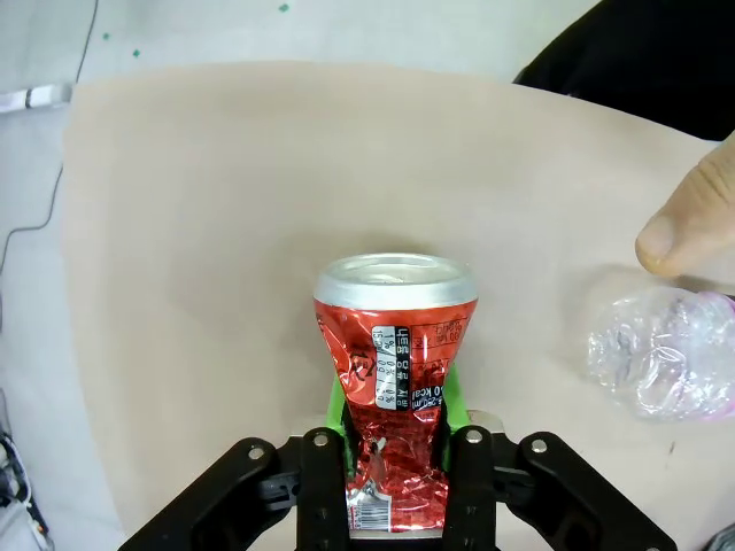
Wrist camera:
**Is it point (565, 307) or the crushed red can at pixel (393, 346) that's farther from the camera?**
point (565, 307)

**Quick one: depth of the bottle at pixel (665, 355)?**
0.117 m

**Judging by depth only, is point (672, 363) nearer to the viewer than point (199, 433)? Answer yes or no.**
yes

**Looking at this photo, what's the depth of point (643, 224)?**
0.154 m

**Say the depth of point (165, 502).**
0.174 m

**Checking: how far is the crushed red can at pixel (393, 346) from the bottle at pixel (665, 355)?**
0.096 m

